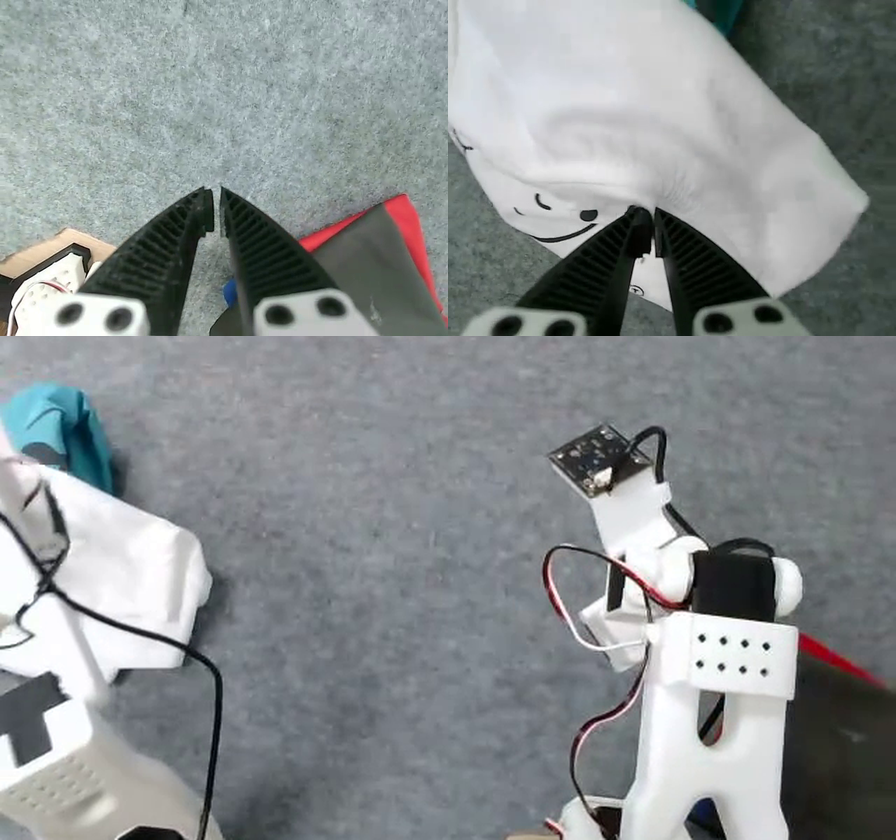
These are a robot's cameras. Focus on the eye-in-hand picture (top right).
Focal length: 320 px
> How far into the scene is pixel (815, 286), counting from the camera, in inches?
Approximately 8.2 inches.
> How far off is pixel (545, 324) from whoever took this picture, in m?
Somewhere near 0.071 meters.
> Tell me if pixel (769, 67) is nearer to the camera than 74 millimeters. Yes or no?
No
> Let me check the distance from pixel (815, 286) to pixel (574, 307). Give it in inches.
Estimated: 7.1 inches.
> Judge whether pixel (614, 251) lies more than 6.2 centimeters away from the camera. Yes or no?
Yes
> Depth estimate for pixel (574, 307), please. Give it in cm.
Pixel (574, 307) sits about 8.0 centimeters away.
